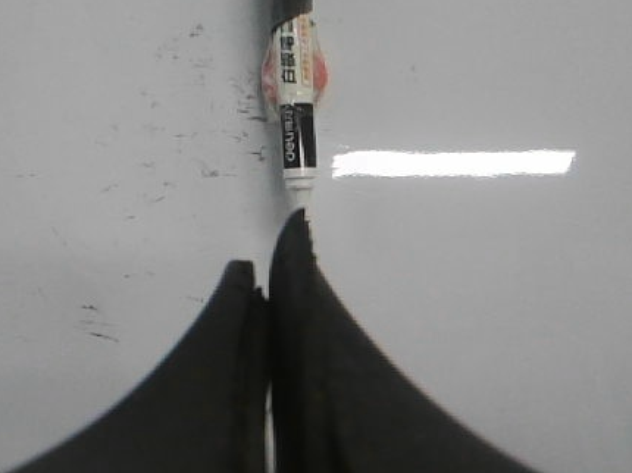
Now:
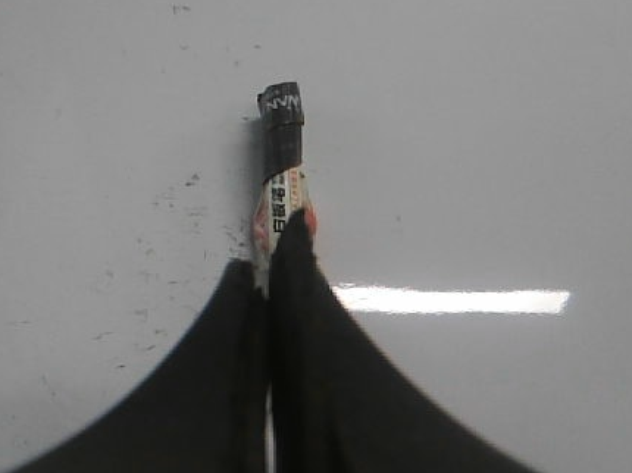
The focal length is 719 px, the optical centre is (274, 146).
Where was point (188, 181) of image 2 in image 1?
[192, 31]
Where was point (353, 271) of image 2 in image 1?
[361, 130]
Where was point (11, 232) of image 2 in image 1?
[10, 85]
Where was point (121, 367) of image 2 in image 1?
[130, 219]
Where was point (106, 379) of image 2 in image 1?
[116, 230]
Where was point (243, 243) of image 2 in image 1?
[251, 95]
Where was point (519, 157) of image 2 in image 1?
[542, 4]
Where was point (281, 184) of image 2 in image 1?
[290, 32]
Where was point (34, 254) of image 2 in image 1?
[36, 107]
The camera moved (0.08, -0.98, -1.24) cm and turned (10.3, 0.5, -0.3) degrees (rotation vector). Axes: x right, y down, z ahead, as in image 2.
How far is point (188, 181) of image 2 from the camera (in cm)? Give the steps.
Match in image 1: (192, 31)
Lens distortion: small
Without the rotation = (192, 31) rotated by (-10.3, -0.5, 0.3) degrees = (187, 161)
Parallax in y = 161 - 181 = -20 px
Pixels from centre = 161 - 146 = 15 px
Depth = (focal length * move down - pixels from centre * move ahead) / parallax = (719 * (-0.98) - 15 * (-1.24)) / (-20) = (-704.62 - (-18.6)) / (-20) = -686.02 / (-20) = 34.3 cm
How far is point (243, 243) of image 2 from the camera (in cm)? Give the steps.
Match in image 1: (251, 95)
Lens distortion: small
Without the rotation = (251, 95) rotated by (-10.3, -0.5, 0.3) degrees = (245, 225)
Parallax in y = 225 - 243 = -18 px
Pixels from centre = 225 - 146 = 79 px
Depth = (focal length * move down - pixels from centre * move ahead) / parallax = (719 * (-0.98) - 79 * (-1.24)) / (-18) = (-704.62 - (-97.96)) / (-18) = -606.66 / (-18) = 33.7 cm
